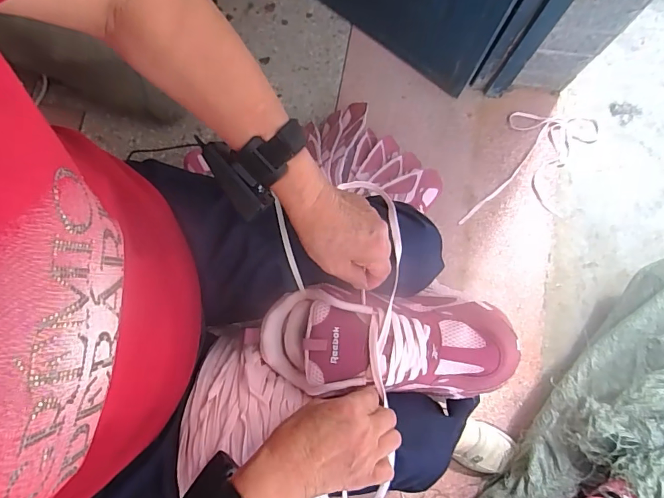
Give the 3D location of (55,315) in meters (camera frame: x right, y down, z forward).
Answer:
(-0.123, 0.030, 0.197)

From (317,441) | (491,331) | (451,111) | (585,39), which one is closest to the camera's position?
(317,441)

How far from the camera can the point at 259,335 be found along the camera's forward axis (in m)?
0.455

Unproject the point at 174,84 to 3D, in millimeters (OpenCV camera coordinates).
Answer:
(-111, -116, 312)

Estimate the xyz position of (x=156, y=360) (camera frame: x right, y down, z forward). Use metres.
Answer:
(-0.131, 0.083, 0.330)

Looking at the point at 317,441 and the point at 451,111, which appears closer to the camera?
the point at 317,441

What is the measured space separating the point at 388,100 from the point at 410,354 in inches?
28.25

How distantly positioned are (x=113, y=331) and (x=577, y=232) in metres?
1.042

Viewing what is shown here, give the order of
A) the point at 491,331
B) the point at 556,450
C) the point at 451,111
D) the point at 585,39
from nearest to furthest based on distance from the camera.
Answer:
the point at 491,331 → the point at 556,450 → the point at 585,39 → the point at 451,111

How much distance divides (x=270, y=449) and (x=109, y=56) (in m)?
0.723

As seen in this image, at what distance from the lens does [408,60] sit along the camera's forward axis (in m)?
0.993

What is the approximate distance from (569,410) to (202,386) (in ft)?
2.153

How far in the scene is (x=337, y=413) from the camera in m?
0.360

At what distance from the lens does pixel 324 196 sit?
0.356m

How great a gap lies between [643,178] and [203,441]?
1174 millimetres

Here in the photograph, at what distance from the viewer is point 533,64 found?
3.119 ft

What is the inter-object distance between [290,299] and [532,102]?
85.4 cm

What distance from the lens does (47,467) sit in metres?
0.205

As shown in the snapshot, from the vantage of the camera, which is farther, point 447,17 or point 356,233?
point 447,17

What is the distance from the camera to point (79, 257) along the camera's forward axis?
210mm

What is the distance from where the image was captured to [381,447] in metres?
0.375

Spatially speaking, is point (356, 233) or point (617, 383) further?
point (617, 383)

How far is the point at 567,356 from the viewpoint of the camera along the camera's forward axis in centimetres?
96.5
